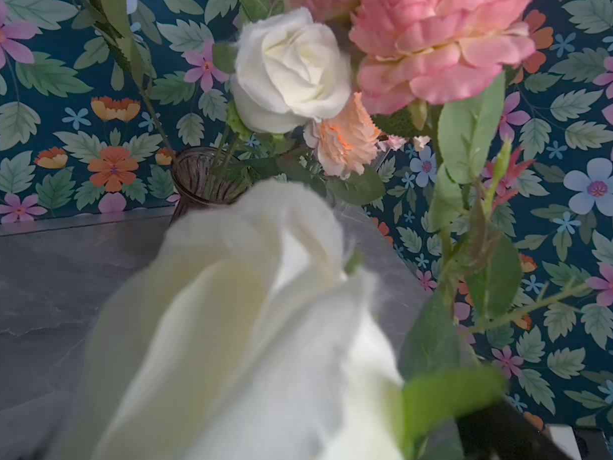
**Question:** I'm trying to figure out if pixel column 23, row 97 or pixel column 349, row 87 is closer to the camera. Which?
**Answer:** pixel column 349, row 87

**Question:** Pixel column 551, row 327 is how far from the camera? Report lengths in centimeters. Digits only.
**Answer:** 63.9

**Question:** how far is it pixel column 39, row 163 to pixel column 379, row 187
Report lengths in centimeters. Digits only.
**Answer:** 47.3

**Question:** Work out how far pixel column 379, row 187 is from the camera's viewpoint. Report lengths in centimeters. Digits only.
**Answer:** 28.1

**Question:** When you look at this picture and think about how far things are from the camera, which would you say is nearer, pixel column 132, row 406 or pixel column 146, row 22?
**Answer:** pixel column 132, row 406

**Question:** Tell me the distance from the camera to pixel column 39, row 163. Report lengths in centimeters. Digits only.
**Answer:** 45.6

